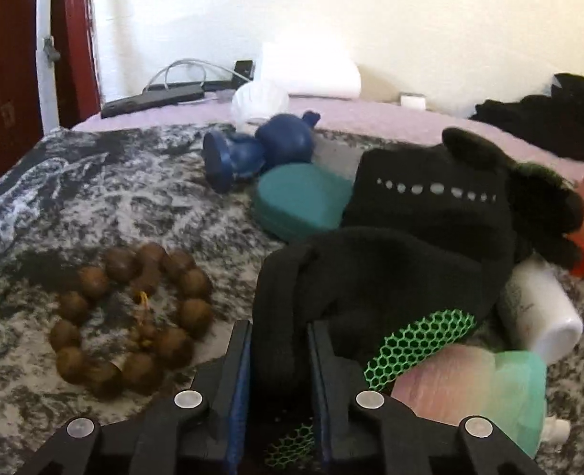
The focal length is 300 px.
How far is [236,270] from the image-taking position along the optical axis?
191mm

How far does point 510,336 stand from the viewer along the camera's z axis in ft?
0.47

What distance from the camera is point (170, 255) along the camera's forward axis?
17.7 centimetres

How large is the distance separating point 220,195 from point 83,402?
0.18m

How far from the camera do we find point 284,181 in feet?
0.70

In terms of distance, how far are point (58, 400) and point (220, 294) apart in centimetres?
11.0

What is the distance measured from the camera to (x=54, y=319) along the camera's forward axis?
0.15 metres

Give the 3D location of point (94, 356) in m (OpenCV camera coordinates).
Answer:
(-0.101, 0.063, 0.133)

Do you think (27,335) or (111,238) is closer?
(27,335)

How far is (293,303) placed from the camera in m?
0.10

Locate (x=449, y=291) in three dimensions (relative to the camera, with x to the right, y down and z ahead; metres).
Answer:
(0.060, 0.021, 0.110)

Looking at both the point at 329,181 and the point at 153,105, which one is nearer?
the point at 329,181

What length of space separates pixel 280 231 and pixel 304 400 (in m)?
0.12

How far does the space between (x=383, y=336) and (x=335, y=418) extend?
0.05 metres

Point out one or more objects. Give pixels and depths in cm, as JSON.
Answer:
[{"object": "teal case", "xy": [302, 199], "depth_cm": 20.2}, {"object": "black glove", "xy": [378, 280], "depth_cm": 11.2}, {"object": "white bottle", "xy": [541, 309], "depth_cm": 12.6}, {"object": "mottled grey-and-black blanket", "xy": [101, 209], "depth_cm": 23.6}]

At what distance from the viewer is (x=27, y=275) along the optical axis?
6.69 inches

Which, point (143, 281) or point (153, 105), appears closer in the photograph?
point (143, 281)

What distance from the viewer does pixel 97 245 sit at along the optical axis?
0.20 metres
